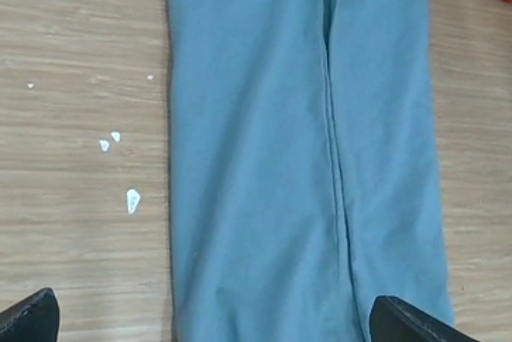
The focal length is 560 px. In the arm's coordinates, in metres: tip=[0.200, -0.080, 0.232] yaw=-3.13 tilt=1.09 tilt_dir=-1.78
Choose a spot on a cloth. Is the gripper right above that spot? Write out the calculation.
Cloth: pixel (306, 215)
Going straight down, the gripper lands at: (87, 318)
Offset right in the picture ≈ 0.162 m
Offset up in the picture ≈ 0.078 m
Picture right, in the arm's axes = (cos(yaw), sin(yaw)) = (cos(-3.13), sin(-3.13)) = (-1.000, -0.012)
Picture up, in the arm's axes = (-sin(yaw), cos(yaw)) = (0.012, -1.000)
Move = offset right * picture right + offset up * picture up = 0.162 * (-1.000, -0.012) + 0.078 * (0.012, -1.000) = (-0.161, -0.080) m
Target = tip + move = (0.200, -0.080) + (-0.161, -0.080) = (0.039, -0.160) m
Distance to move = sqrt((-0.161)^2 + (-0.080)^2) = 0.180 m
Lined up (within 0.02 m)? 0.180 >= 0.02, so no
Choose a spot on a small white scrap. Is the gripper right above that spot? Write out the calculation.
Small white scrap: pixel (134, 198)
Going straight down, the gripper lands at: (87, 318)
Offset right in the picture ≈ 0.029 m
Offset up in the picture ≈ 0.080 m
Picture right, in the arm's axes = (cos(yaw), sin(yaw)) = (cos(-3.13), sin(-3.13)) = (-1.000, -0.012)
Picture up, in the arm's axes = (-sin(yaw), cos(yaw)) = (0.012, -1.000)
Move = offset right * picture right + offset up * picture up = 0.029 * (-1.000, -0.012) + 0.080 * (0.012, -1.000) = (-0.028, -0.080) m
Target = tip + move = (0.200, -0.080) + (-0.028, -0.080) = (0.172, -0.160) m
Distance to move = sqrt((-0.028)^2 + (-0.080)^2) = 0.085 m
Lined up (within 0.02 m)? 0.085 >= 0.02, so no
